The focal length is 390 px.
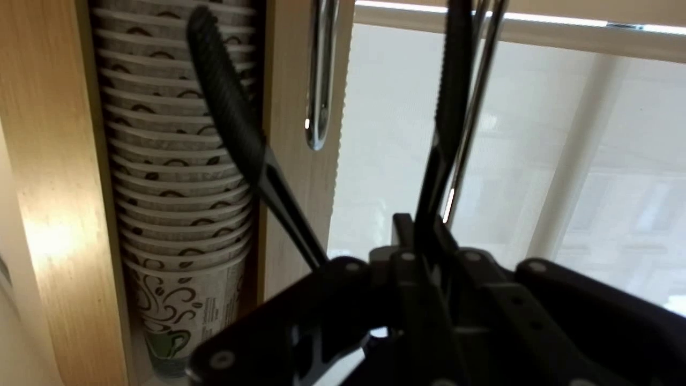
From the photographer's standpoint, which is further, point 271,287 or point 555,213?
point 555,213

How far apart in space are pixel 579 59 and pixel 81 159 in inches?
26.72

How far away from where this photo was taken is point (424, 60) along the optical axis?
73.5cm

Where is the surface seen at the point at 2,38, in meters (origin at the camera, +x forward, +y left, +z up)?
(0.210, 0.183, 0.083)

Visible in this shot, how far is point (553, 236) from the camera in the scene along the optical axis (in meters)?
0.74

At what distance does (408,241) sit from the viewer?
0.14 meters

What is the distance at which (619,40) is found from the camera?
1.789ft

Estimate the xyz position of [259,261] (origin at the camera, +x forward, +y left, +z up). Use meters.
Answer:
(0.267, 0.059, -0.046)

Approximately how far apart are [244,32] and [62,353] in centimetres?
28.1

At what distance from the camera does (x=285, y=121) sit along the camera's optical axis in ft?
0.79

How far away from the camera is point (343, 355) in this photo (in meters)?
0.12

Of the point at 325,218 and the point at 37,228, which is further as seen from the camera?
the point at 325,218

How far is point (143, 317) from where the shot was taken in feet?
0.87

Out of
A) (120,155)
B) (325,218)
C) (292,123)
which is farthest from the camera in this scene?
(325,218)

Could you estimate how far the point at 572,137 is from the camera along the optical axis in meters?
0.67

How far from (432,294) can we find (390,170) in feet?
2.45

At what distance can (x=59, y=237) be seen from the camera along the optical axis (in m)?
0.25

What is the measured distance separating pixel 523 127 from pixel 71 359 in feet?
2.28

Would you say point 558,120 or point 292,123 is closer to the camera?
point 292,123

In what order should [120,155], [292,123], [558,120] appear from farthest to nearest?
[558,120] → [292,123] → [120,155]

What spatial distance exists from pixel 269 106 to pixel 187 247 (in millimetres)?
97

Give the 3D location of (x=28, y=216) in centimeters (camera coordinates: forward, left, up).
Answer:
(25.9, 20.9, -1.4)

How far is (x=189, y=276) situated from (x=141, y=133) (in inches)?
3.61
